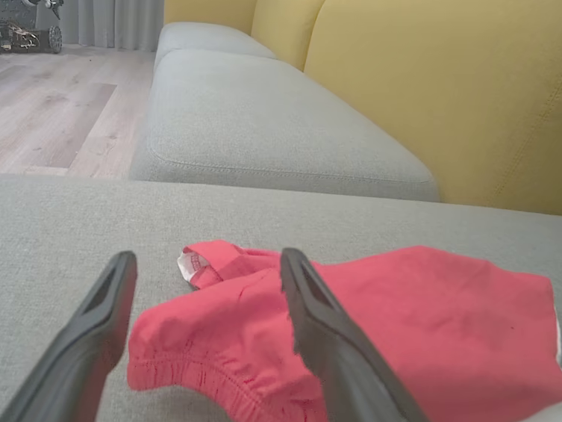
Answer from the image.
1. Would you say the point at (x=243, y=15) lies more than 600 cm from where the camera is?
No
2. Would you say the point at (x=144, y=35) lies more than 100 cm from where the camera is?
Yes
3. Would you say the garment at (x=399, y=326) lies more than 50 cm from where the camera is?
No
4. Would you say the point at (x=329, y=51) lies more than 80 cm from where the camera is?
Yes
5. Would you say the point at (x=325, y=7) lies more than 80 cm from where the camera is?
Yes
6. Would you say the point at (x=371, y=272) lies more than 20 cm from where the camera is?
Yes
